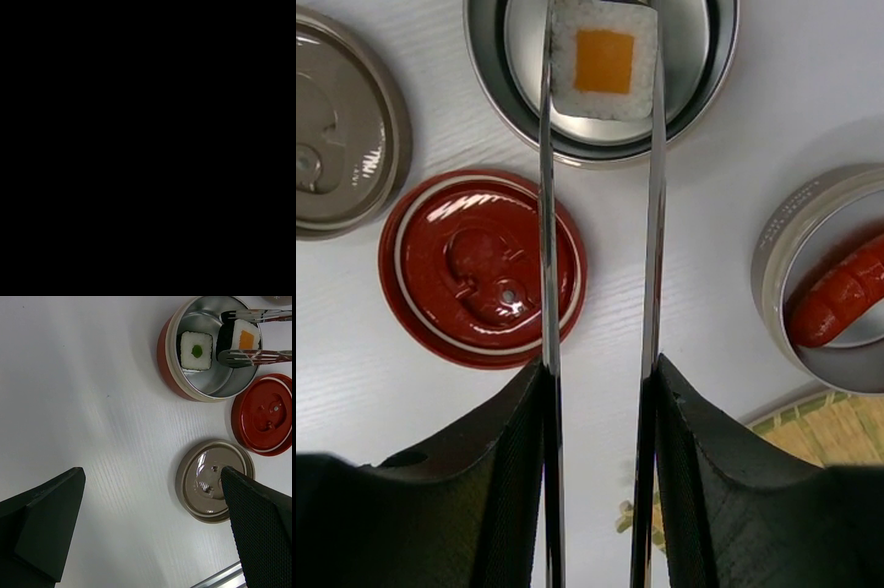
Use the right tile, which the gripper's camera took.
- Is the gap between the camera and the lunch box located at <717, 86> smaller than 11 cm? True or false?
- false
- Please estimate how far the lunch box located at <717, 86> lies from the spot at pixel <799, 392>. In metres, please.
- approx. 0.199 m
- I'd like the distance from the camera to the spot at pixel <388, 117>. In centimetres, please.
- approx. 25.3 cm
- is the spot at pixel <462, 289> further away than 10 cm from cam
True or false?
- true
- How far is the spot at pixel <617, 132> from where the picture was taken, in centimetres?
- approx. 23.4 cm
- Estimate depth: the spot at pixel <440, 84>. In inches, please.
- approx. 9.9 in
